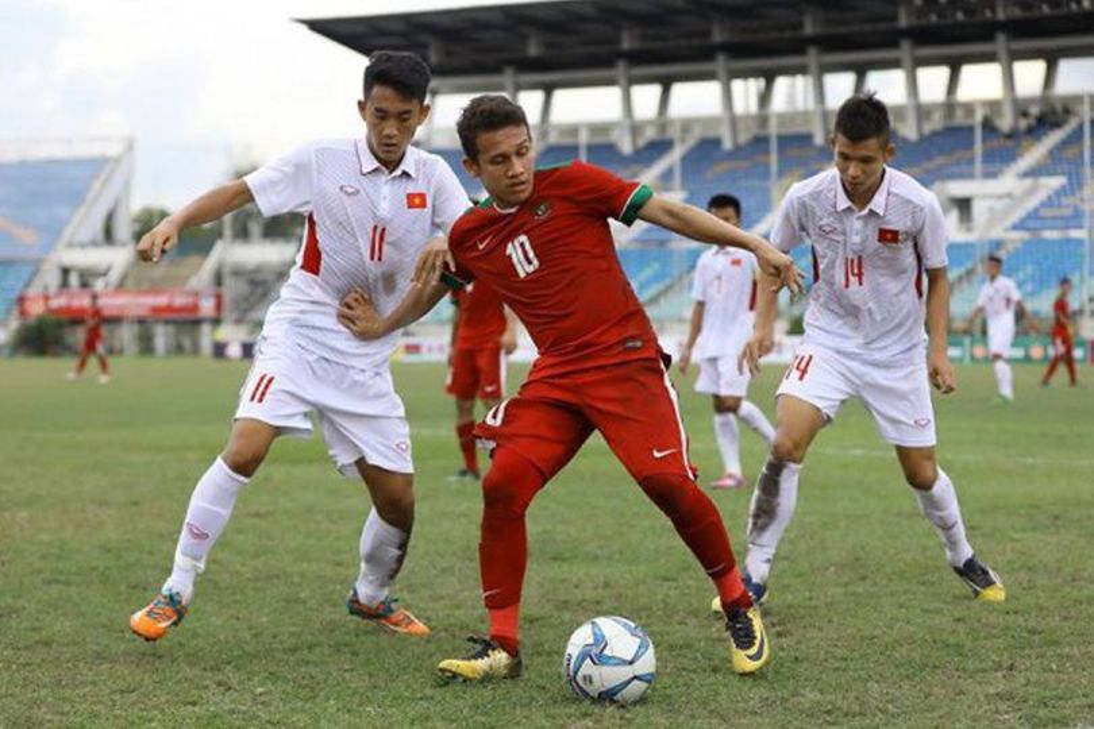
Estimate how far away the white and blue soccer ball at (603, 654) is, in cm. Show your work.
Endpoints: (562, 660), (656, 660)
Real span ~ 31.6 cm
Span in the image = 656 - 562 = 94 px
Focal length ~ 1530 px
Distance from the camera = focal length * real span / span in the image = 1530 * 31.6 / 94 = 514.3 cm
